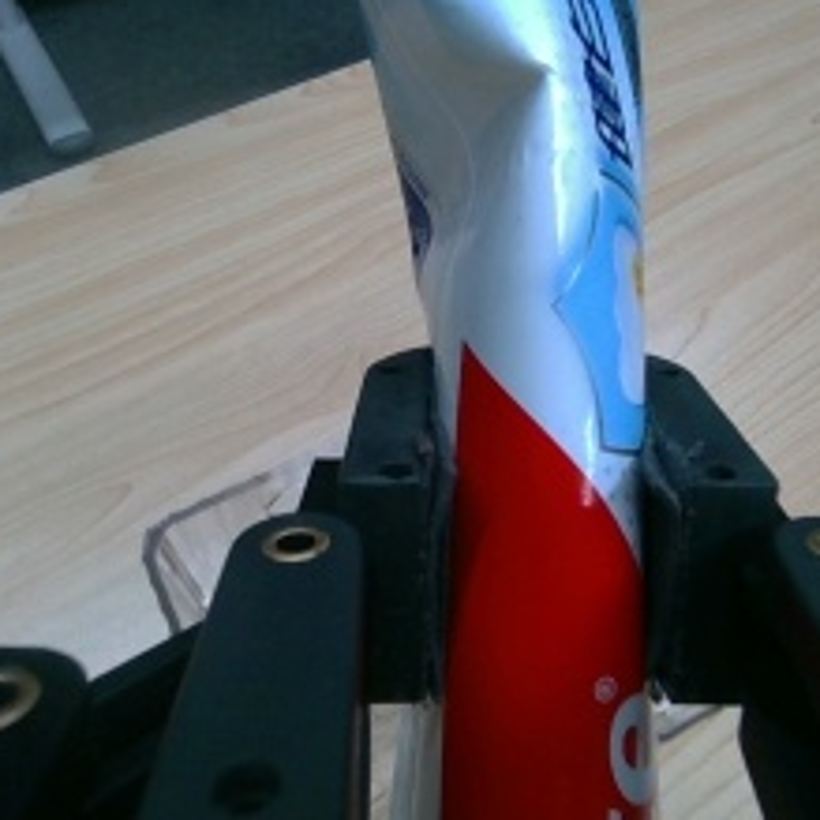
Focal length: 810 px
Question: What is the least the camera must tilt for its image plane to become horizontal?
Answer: 31 deg.

